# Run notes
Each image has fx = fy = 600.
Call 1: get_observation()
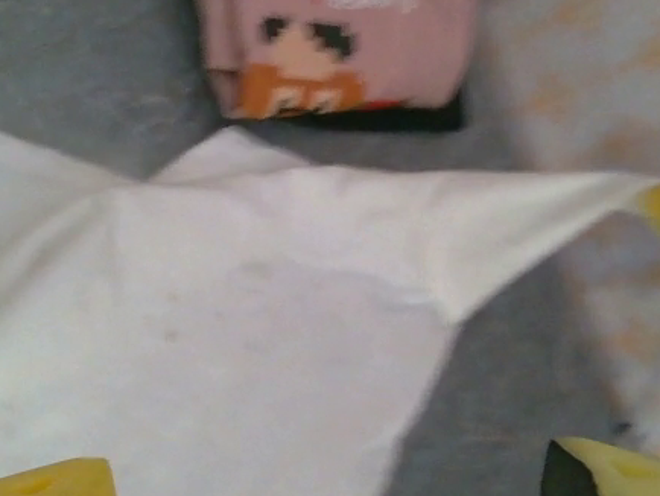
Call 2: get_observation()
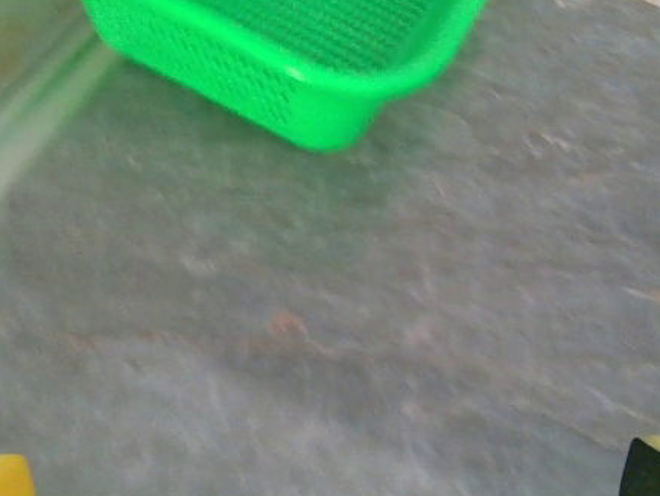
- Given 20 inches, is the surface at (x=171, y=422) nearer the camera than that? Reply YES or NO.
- YES
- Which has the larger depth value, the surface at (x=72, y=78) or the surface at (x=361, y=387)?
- Seen from the camera, of the surface at (x=72, y=78) and the surface at (x=361, y=387) the further one is the surface at (x=72, y=78).
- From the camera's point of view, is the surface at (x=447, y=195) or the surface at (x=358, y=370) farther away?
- From the camera's viewpoint, the farther of the surface at (x=358, y=370) and the surface at (x=447, y=195) is the surface at (x=447, y=195).
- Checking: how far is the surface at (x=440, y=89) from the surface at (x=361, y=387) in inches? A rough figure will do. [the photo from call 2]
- A straight line from the surface at (x=440, y=89) to the surface at (x=361, y=387) would be 9 inches long.
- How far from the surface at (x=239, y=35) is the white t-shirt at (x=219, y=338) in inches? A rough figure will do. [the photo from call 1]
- Between the white t-shirt at (x=219, y=338) and the surface at (x=239, y=35), the distance is 8 inches.
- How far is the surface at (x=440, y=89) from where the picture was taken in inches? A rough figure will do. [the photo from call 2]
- The z-distance from the camera to the surface at (x=440, y=89) is 17 inches.
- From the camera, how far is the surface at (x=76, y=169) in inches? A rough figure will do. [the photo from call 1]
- Measured from the camera, the surface at (x=76, y=169) is 14 inches away.
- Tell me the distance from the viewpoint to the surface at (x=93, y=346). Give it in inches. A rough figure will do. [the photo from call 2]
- The surface at (x=93, y=346) has a depth from the camera of 12 inches.
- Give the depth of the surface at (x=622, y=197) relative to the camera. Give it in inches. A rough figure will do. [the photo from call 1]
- From the lens, the surface at (x=622, y=197) is about 14 inches away.
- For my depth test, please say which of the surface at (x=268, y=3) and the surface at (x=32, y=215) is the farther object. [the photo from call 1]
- Between the surface at (x=268, y=3) and the surface at (x=32, y=215), the greater distance from the camera belongs to the surface at (x=268, y=3).
